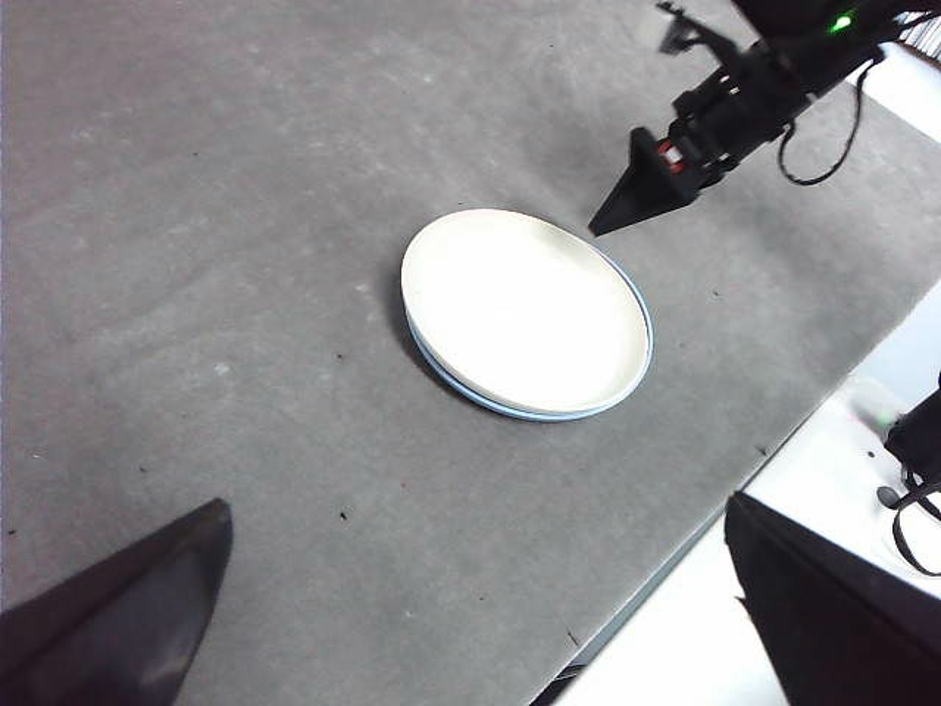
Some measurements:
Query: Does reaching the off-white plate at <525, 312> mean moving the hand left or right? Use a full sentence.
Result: With the gripper as reference, the off-white plate at <525, 312> sits to the right.
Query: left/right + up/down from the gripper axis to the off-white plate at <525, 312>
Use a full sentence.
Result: To center the off-white plate at <525, 312> on the tool axis, the gripper moves 3.5 centimetres to the right and 8.7 centimetres down.
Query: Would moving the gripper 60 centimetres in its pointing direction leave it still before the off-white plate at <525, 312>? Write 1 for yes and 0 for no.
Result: 0
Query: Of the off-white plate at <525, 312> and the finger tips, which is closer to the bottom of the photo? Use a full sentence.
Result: The finger tips are nearer the bottom of the photo than the off-white plate at <525, 312>.
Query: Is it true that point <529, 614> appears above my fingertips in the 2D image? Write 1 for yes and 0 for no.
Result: 0.
